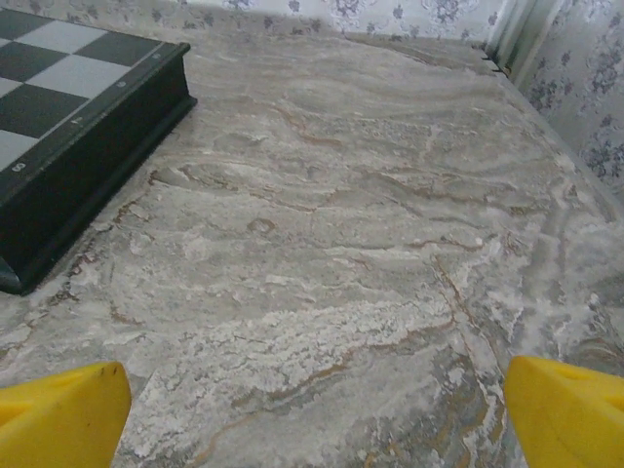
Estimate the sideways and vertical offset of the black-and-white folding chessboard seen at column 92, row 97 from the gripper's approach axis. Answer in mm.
120 mm left / 52 mm up.
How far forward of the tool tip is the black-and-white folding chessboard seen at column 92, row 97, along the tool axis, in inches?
5.8 in.
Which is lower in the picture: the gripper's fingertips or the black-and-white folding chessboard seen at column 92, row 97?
The gripper's fingertips.
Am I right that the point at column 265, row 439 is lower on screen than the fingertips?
Yes.
